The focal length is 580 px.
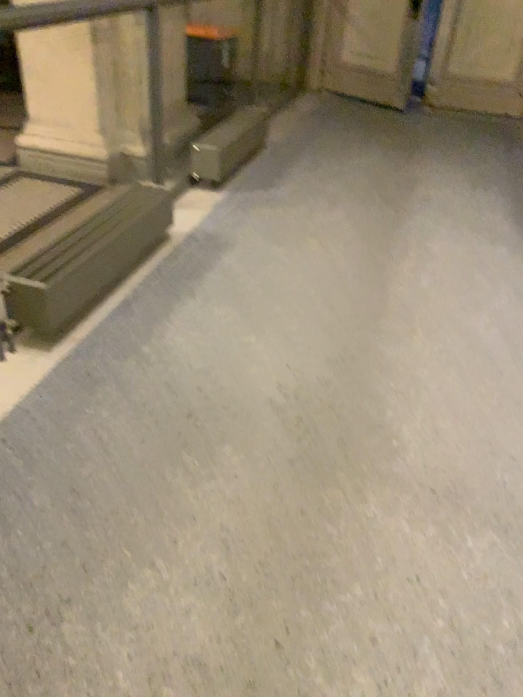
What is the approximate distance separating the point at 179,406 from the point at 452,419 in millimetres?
1065

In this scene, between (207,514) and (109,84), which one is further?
(109,84)

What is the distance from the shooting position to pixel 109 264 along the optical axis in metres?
2.58

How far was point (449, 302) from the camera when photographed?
10.1 ft

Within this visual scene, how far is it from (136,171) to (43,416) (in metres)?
2.46

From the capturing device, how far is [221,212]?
152 inches

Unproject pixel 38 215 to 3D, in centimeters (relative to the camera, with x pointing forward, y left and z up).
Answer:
(371, 143, 81)

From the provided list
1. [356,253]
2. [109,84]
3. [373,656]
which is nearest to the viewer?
[373,656]

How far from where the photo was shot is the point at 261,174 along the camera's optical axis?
456 cm

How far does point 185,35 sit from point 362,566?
12.5 feet

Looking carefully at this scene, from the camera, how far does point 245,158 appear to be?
4.47m

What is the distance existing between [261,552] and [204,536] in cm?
18

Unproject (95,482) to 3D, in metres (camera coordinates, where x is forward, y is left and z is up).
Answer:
(1.86, 0.53, -0.45)

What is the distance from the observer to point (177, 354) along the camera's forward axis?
2492 mm

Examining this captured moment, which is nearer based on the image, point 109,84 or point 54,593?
point 54,593

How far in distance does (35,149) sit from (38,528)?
319cm

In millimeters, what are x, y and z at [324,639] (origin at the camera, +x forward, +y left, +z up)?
(1480, -164, -767)

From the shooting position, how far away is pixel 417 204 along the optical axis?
4371 millimetres

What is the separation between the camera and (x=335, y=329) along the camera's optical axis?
2.76 m

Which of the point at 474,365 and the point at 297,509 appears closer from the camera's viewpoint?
the point at 297,509

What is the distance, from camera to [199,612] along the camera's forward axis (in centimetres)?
152

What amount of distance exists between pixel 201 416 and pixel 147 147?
252cm

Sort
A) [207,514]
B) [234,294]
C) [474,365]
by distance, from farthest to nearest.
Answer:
[234,294], [474,365], [207,514]
